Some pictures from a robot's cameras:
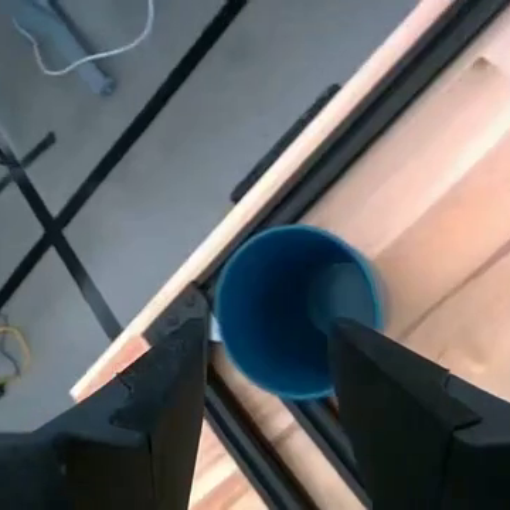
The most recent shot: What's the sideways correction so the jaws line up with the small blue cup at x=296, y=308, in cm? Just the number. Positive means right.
+3.2
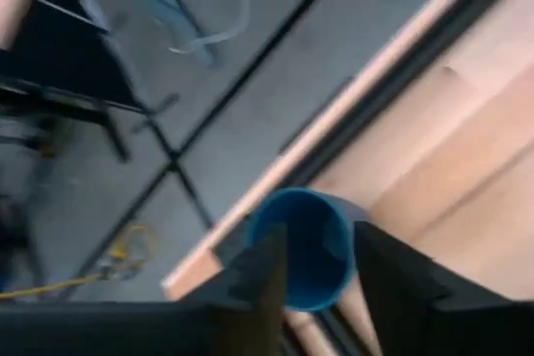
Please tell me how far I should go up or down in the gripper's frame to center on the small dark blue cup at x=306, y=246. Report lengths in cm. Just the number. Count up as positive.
-9.4
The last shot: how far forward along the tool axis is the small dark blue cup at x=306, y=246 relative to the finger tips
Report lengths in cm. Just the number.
14.8
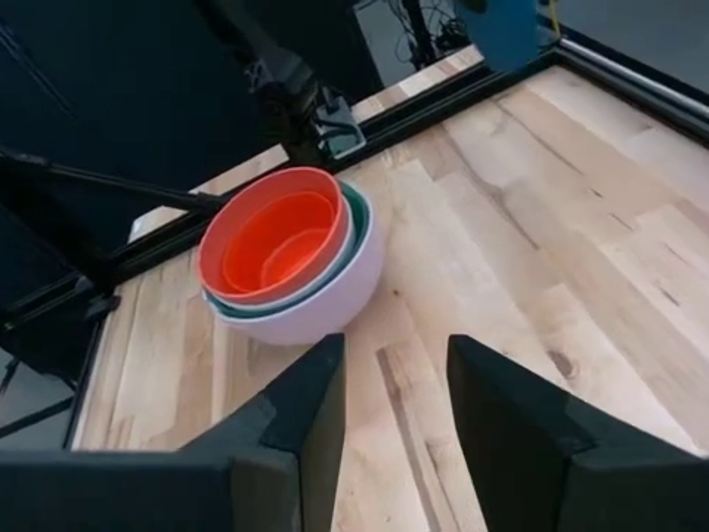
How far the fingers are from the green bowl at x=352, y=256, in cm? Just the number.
30.5
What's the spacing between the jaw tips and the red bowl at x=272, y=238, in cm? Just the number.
40.6
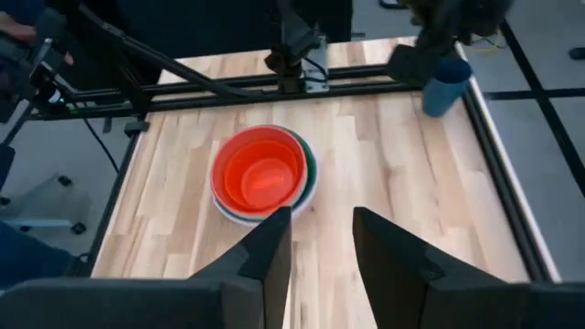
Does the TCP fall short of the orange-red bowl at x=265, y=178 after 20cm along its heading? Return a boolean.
True
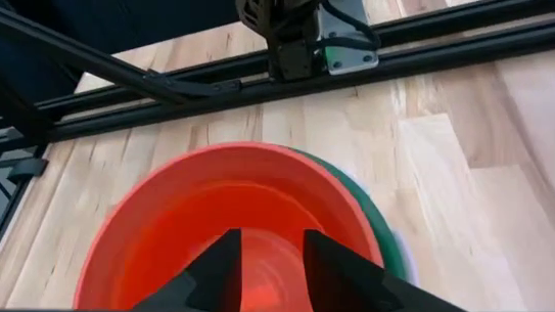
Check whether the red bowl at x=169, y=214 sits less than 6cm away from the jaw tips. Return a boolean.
False
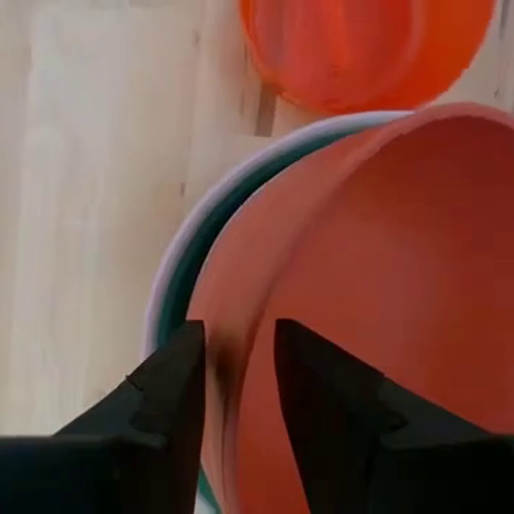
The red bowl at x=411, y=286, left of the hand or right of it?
right
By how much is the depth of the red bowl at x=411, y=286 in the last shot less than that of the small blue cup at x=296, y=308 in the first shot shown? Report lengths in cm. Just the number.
12.8
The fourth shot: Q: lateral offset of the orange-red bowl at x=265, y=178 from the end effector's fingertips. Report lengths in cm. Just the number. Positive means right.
-6.1
